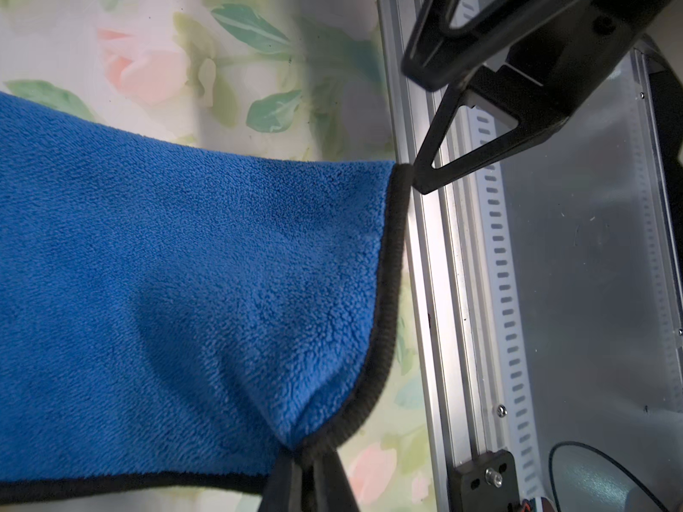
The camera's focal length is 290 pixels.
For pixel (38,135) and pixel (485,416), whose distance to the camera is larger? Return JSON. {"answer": "pixel (485,416)"}
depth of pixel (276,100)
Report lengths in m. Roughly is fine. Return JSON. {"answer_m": 0.19}
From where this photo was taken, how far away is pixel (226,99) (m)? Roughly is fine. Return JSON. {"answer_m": 0.17}
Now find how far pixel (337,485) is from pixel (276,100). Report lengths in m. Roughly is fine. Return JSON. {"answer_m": 0.19}
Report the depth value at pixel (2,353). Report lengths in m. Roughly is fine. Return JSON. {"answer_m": 0.10}
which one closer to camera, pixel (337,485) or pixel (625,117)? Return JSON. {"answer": "pixel (337,485)"}
